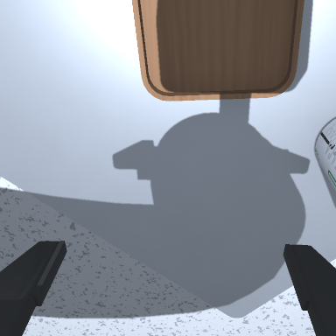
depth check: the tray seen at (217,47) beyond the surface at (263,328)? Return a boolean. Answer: False
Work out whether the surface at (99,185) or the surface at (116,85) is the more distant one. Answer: Farther: the surface at (99,185)
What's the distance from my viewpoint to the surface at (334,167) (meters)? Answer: Close to 0.200m.
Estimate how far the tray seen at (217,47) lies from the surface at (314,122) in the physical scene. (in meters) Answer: Roughly 0.090m.
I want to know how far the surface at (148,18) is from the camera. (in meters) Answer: It's 0.208m away.
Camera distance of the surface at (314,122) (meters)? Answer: I'd estimate 0.232m.
